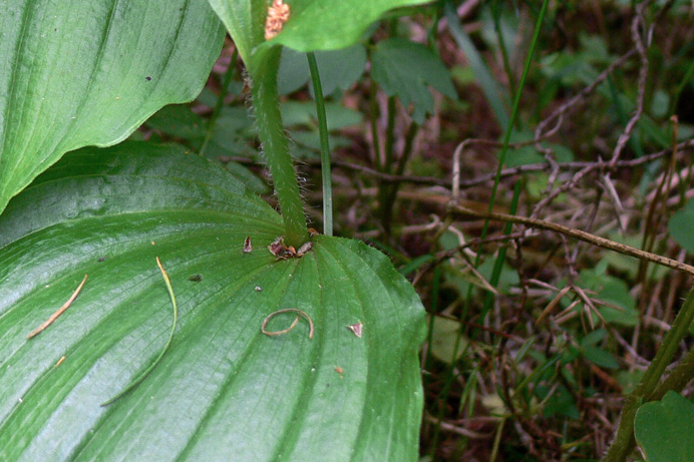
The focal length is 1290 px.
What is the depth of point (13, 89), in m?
0.307
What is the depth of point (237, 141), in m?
0.404
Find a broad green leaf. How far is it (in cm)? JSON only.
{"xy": [22, 32], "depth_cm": 31.3}
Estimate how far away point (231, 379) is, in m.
0.270
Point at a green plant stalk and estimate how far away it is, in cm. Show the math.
Location: (277, 150)
Endpoints: (263, 61), (299, 247)
Size in the image = sqrt((299 - 263)^2 + (247 - 61)^2) = 189 px
Physical size: about 4.5 cm
Distance from the camera = focal length * physical size / size in the image = 1290 * 4.5 / 189 = 30.7 cm
